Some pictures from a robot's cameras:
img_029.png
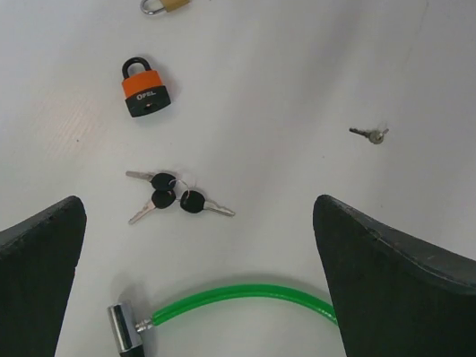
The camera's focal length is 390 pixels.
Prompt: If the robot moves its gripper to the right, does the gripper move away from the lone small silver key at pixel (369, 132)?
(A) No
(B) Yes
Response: A

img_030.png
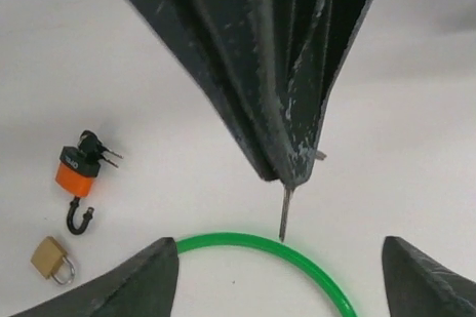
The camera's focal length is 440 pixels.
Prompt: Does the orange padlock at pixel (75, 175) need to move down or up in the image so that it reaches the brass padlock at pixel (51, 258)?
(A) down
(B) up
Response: A

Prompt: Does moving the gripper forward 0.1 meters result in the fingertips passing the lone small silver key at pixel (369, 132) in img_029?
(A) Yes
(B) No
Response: B

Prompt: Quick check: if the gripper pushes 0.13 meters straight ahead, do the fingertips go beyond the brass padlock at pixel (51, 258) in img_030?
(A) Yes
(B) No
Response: B

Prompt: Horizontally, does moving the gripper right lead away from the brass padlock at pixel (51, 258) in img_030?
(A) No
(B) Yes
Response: B

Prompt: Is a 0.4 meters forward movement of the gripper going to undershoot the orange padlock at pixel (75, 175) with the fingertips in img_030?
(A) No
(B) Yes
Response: A

